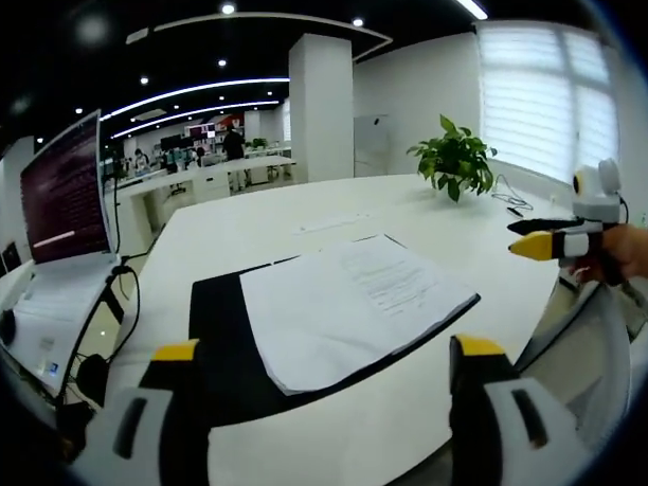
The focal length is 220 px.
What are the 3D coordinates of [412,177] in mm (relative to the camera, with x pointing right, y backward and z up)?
(594, -1370, 441)

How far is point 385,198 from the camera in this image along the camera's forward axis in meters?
0.906

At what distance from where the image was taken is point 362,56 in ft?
9.707

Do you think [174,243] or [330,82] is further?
[330,82]

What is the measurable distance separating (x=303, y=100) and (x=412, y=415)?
3098 millimetres

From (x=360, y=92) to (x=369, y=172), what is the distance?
60.76 inches

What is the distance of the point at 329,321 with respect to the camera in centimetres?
31.9

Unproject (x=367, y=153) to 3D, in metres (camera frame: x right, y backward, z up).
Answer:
(0.756, -3.576, 1.554)

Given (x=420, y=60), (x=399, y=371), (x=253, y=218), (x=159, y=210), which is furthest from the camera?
(x=159, y=210)

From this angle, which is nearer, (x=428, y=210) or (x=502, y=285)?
(x=502, y=285)

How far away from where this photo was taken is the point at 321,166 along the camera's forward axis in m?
2.917

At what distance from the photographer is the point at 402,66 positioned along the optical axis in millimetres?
2392

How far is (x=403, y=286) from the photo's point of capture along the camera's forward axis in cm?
37.5

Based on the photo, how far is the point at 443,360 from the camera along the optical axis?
0.786ft

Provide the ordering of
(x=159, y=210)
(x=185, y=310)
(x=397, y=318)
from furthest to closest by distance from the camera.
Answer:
1. (x=159, y=210)
2. (x=185, y=310)
3. (x=397, y=318)

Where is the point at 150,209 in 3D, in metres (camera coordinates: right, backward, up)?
(-2.489, -2.460, 0.475)

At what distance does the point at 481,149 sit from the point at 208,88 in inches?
237.31

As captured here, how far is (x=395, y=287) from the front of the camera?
0.374 metres

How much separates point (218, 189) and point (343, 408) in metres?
2.353

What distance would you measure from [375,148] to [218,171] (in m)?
2.386

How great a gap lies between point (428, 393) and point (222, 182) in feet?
7.868

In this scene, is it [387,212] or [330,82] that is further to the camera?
[330,82]

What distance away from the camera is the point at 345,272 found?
426 millimetres
